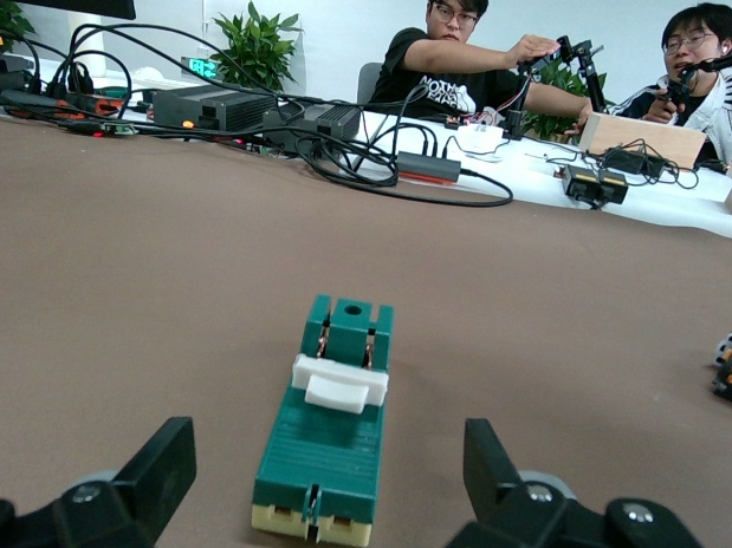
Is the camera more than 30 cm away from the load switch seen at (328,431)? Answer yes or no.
No.
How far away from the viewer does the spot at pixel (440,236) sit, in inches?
The camera is 18.3 in from the spot at pixel (440,236).
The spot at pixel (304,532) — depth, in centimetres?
Depth: 16.6 cm.
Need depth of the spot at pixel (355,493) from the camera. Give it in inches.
The spot at pixel (355,493) sits about 6.2 in away.
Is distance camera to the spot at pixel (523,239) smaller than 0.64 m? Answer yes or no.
Yes.
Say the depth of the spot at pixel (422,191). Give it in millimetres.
It's 593 mm away.
